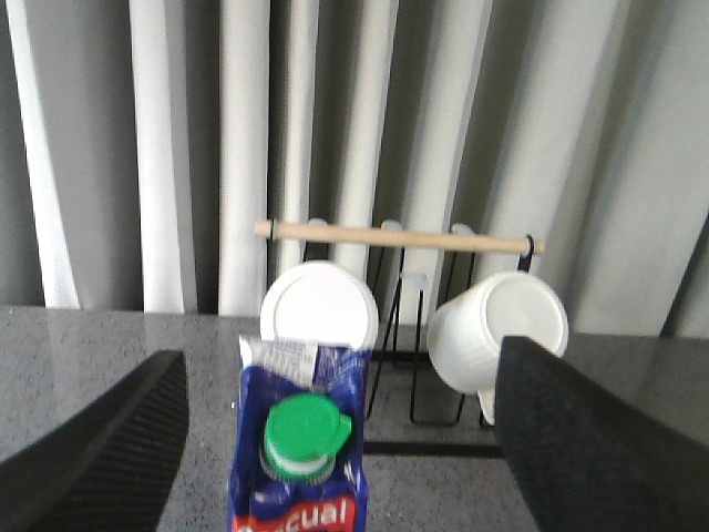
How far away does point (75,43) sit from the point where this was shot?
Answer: 19.9 inches
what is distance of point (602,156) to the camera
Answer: 24.7 inches
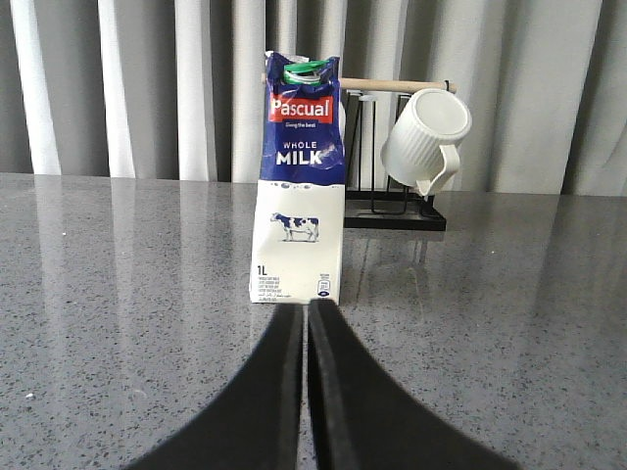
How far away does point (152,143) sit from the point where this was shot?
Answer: 29.7 inches
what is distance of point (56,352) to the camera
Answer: 12.9 inches
